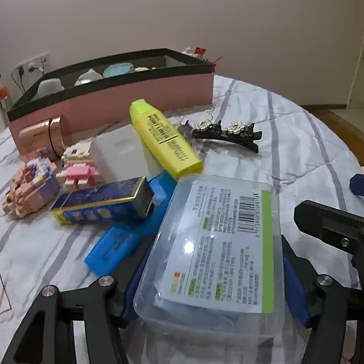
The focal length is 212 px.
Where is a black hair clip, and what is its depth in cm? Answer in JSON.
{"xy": [229, 132], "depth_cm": 18.7}
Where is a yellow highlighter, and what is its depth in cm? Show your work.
Pixel: (163, 139)
Edge pixels: (149, 151), (177, 129)
Size in pixels = √((177 − 149)² + (151 − 129)²) = 36 px
Physical size ≈ 2.5 cm
Depth = focal length × physical size / size in pixels = 212 × 2.5 / 36 = 14.7 cm
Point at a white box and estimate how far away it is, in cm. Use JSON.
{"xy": [118, 157], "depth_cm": 13.5}
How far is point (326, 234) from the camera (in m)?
0.088
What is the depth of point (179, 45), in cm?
120.0
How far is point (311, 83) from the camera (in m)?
1.995
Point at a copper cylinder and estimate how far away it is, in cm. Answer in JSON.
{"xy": [42, 132], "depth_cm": 15.0}
